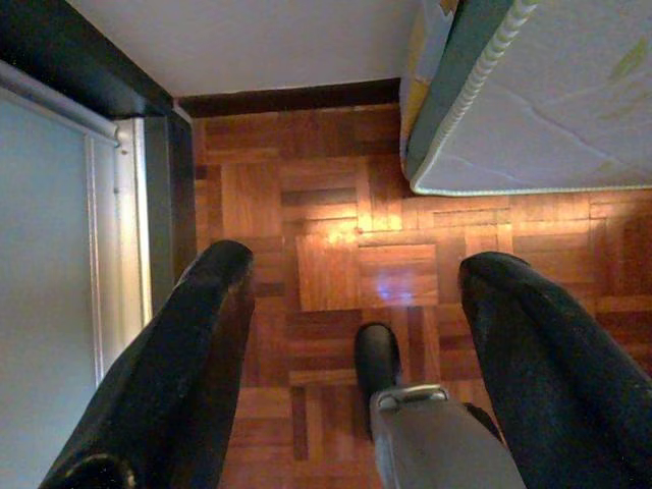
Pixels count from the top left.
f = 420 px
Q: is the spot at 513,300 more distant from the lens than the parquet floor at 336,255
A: No.
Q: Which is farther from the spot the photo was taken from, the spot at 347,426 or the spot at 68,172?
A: The spot at 347,426.
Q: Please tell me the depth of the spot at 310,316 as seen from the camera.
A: Approximately 675 mm.
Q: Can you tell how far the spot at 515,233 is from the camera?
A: Approximately 659 mm.
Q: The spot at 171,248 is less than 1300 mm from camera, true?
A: Yes.
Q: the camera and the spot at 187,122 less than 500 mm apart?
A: No.
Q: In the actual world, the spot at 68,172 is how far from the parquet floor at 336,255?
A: Approximately 392 mm.
